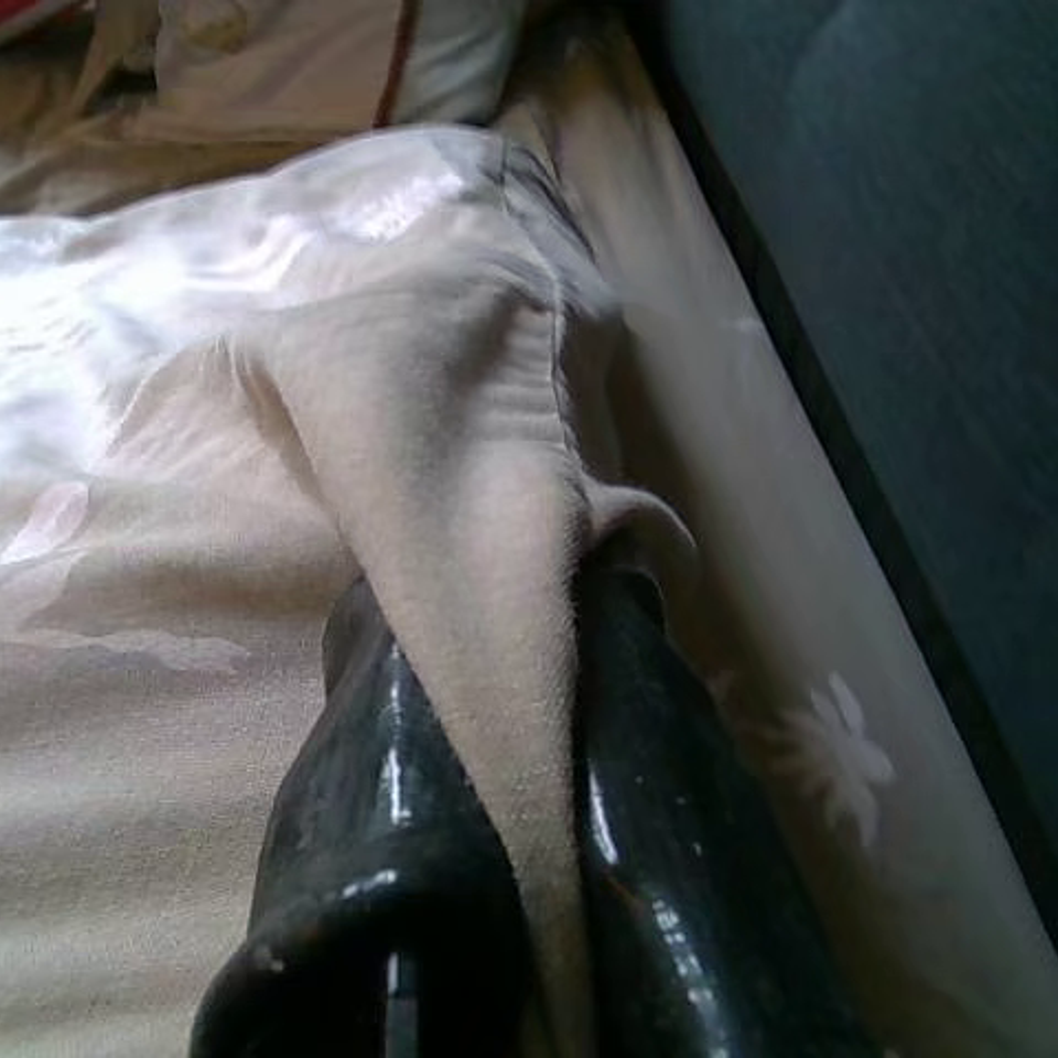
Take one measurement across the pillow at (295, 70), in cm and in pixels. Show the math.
Physical size ≈ 27.9 cm
Endpoints: (155, 70), (505, 70)
Size in the image = 505 - 155 = 350 px
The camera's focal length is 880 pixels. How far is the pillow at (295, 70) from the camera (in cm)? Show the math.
Depth = focal length × physical size / size in the image = 880 × 27.9 / 350 = 70.1 cm
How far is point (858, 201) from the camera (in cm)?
36.6
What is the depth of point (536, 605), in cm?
6.5
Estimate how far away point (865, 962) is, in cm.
32.6
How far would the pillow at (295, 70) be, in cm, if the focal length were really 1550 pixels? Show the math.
Depth = focal length × physical size / size in the image = 1550 × 27.9 / 350 = 123.6 cm
